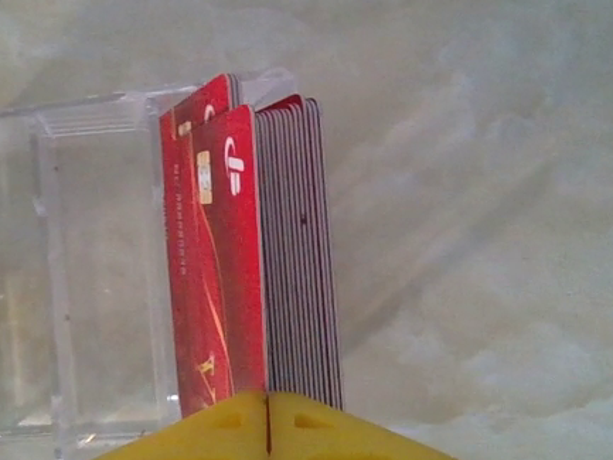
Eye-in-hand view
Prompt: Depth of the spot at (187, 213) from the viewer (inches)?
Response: 5.1 in

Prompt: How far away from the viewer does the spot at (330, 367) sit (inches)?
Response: 4.3 in

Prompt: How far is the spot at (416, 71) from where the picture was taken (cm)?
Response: 18.4 cm

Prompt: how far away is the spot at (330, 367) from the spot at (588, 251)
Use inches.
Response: 4.6 in

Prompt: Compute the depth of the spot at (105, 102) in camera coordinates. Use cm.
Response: 18.4 cm

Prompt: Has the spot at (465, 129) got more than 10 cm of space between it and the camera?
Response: yep

